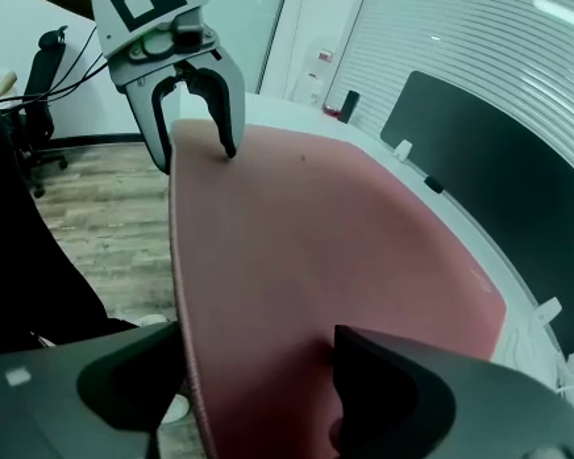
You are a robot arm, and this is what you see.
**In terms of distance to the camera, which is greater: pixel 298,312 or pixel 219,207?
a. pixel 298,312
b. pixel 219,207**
b

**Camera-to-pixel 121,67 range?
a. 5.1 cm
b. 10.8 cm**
b

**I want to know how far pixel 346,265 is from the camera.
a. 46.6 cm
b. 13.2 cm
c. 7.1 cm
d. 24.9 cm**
b

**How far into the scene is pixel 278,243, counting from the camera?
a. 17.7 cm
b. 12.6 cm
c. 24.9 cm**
b

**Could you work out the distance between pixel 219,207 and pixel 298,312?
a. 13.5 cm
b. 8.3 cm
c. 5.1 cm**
b

